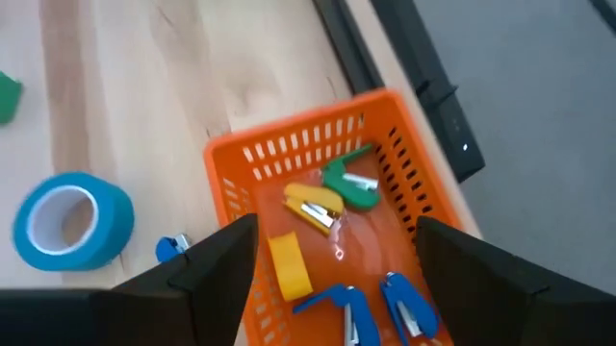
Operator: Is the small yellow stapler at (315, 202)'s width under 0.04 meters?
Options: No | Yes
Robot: Yes
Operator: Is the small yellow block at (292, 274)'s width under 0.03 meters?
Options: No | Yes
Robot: Yes
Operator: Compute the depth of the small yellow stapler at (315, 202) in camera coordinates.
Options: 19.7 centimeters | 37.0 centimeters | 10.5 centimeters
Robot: 19.7 centimeters
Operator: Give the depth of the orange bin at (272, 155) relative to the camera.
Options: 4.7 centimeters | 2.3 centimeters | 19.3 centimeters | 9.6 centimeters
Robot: 19.3 centimeters
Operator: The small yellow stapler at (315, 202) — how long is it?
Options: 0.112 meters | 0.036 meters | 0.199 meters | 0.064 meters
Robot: 0.036 meters
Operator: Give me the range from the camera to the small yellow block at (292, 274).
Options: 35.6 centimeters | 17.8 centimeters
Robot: 17.8 centimeters
